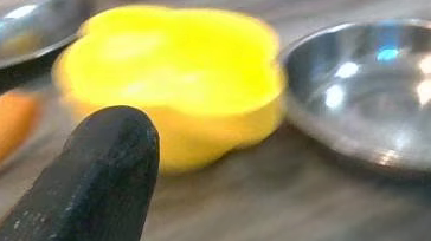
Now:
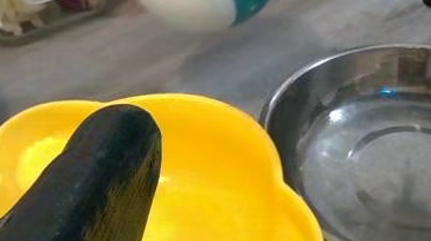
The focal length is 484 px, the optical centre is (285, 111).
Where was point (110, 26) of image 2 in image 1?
out of view
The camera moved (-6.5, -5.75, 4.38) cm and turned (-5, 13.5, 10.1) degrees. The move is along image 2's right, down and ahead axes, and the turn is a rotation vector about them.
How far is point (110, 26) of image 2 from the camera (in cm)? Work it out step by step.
In image 1: out of view, so can't triangulate
Depth ≈ 36.9 cm
